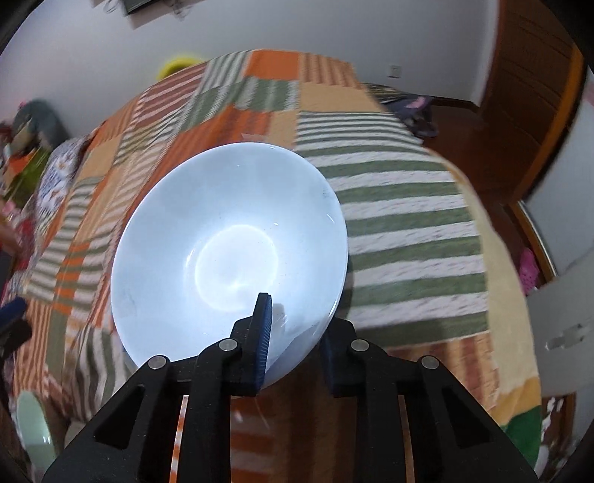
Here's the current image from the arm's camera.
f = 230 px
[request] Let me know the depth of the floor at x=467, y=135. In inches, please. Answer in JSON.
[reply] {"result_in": 44.7}
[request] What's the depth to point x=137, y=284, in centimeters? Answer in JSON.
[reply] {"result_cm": 12.6}
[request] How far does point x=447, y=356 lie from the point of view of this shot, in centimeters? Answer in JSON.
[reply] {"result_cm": 9.5}
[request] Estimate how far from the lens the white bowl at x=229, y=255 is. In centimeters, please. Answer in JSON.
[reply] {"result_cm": 15.0}
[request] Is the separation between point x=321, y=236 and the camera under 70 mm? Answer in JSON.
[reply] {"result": false}
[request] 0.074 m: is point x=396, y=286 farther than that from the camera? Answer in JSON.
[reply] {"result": true}
